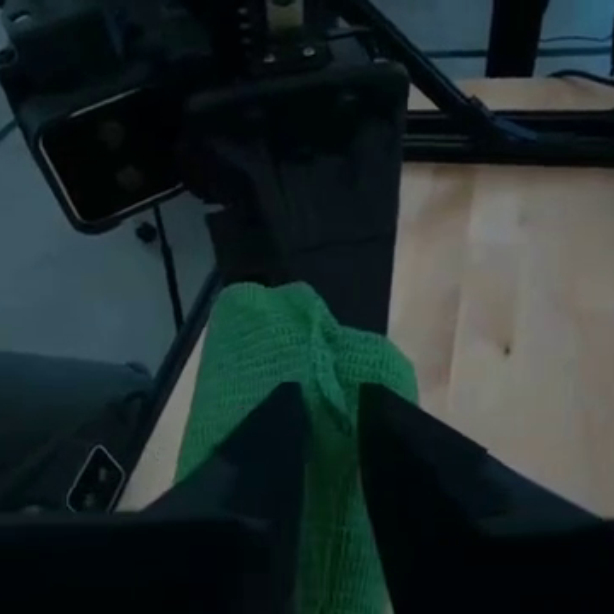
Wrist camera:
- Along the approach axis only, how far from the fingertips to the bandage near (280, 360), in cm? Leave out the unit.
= 1
